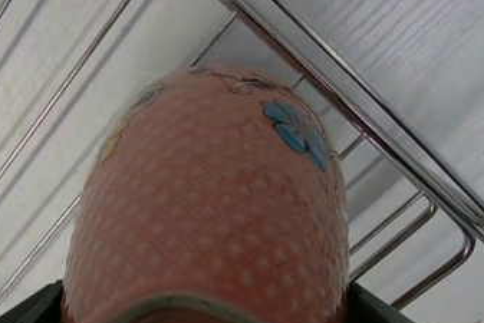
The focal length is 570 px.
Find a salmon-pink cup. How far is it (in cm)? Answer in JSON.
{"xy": [206, 277], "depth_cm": 10.2}
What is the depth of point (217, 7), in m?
0.203
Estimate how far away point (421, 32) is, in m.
0.201
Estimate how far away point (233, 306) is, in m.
0.100
